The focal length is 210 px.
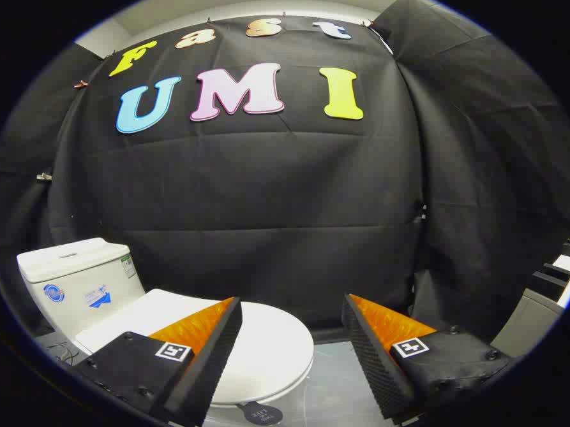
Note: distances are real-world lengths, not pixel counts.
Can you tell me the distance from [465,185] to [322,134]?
590 mm

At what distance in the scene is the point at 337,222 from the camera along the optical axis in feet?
2.416

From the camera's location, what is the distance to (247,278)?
2.365ft

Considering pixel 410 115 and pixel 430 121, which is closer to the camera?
pixel 430 121

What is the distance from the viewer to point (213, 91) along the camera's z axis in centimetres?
66.7

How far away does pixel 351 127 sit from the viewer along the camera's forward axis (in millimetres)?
719

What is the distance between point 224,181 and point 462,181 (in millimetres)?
873

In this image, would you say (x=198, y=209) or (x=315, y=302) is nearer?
(x=198, y=209)

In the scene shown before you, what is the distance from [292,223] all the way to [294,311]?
412mm

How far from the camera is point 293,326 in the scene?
0.357 metres

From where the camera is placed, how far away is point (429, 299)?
2.223 feet

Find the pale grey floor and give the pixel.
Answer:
[334, 386]

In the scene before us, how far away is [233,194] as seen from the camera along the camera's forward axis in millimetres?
700

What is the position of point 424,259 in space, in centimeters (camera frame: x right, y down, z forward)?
(60.4, 22.7, 74.7)

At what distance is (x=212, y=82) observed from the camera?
0.663 metres

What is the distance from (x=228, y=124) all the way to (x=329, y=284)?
2.585 ft

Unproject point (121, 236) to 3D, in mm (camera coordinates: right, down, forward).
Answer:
(-669, 105, 658)
